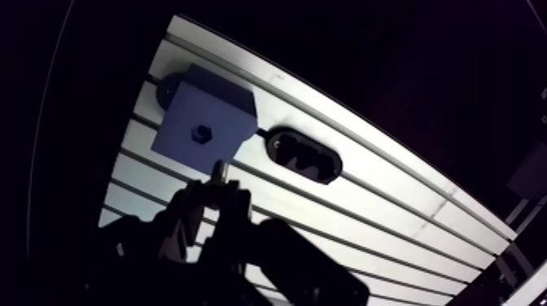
Input: At what distance from the camera does the spot at pixel (249, 122) appear?
Output: 0.275 metres
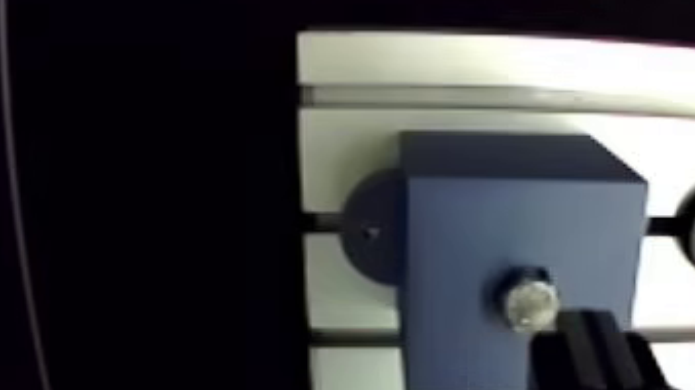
Input: At what distance from the camera does the spot at pixel (611, 298) appear?
Output: 0.240 metres
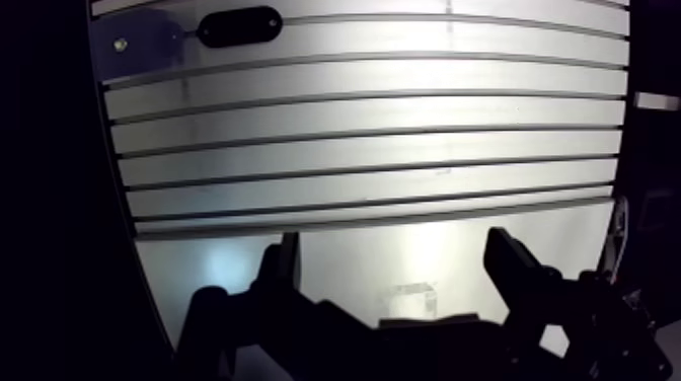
Input: At what distance from the camera does the spot at pixel (614, 238) appear?
Output: 0.567 metres
